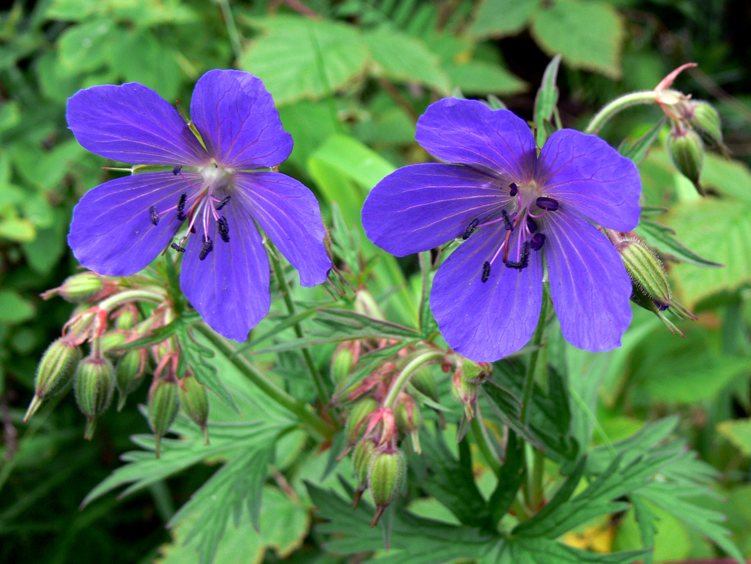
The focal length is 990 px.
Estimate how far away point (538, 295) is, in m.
0.141
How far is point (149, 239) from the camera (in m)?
0.149
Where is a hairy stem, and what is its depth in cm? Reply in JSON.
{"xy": [299, 333], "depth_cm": 16.4}
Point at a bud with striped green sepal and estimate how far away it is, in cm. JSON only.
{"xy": [647, 277], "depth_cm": 13.6}
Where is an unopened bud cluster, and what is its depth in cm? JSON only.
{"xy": [394, 407], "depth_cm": 14.9}
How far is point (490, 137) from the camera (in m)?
0.134
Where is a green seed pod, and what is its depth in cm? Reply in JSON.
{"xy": [93, 390], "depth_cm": 15.2}
